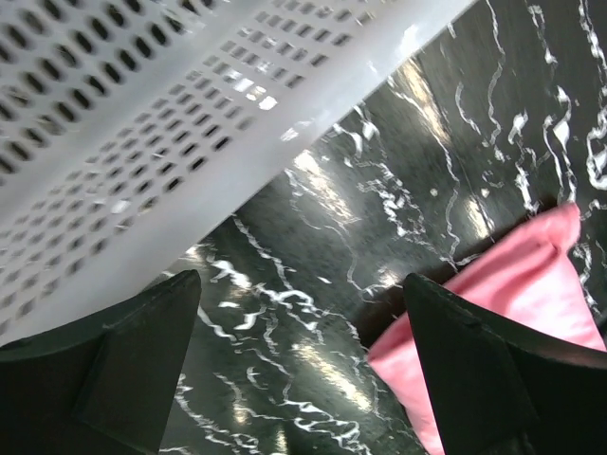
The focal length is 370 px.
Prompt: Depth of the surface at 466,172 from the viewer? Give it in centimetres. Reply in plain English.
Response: The distance between the lens and the surface at 466,172 is 27.2 centimeters.

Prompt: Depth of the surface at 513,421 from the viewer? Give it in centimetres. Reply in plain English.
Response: The distance between the lens and the surface at 513,421 is 7.1 centimeters.

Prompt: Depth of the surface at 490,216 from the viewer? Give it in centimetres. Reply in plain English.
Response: The distance between the lens and the surface at 490,216 is 29.7 centimeters.

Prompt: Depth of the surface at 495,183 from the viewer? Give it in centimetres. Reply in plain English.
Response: The distance between the lens and the surface at 495,183 is 28.6 centimeters.

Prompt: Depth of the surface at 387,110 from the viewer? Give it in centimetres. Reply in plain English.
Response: The distance between the lens and the surface at 387,110 is 23.2 centimeters.

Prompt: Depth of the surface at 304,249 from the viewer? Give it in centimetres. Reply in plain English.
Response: The distance between the lens and the surface at 304,249 is 25.1 centimeters.

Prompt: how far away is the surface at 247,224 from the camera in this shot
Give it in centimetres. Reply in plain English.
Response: The estimated depth of the surface at 247,224 from the camera is 23.0 centimeters.

